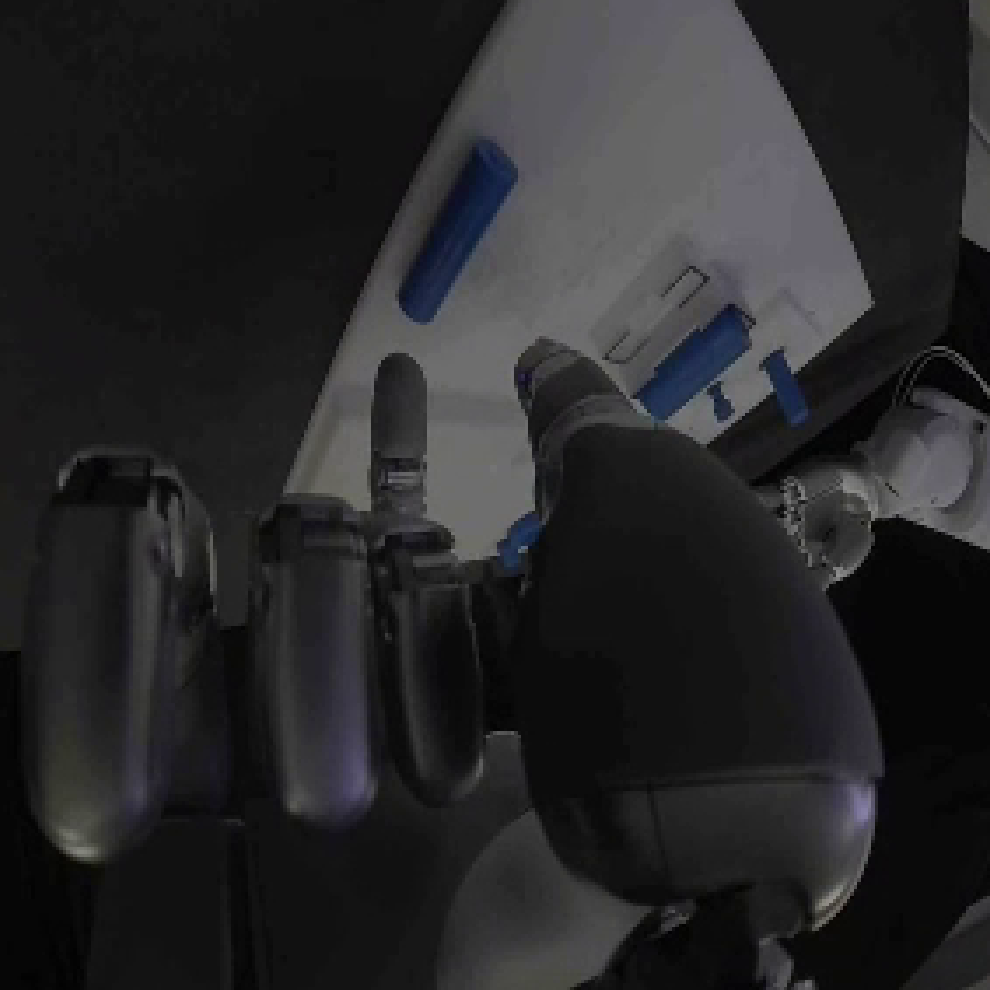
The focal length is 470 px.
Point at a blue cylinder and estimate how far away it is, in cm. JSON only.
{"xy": [488, 176], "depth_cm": 12.3}
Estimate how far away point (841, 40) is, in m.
0.125
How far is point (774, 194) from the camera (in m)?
0.182
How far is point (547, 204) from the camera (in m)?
0.156
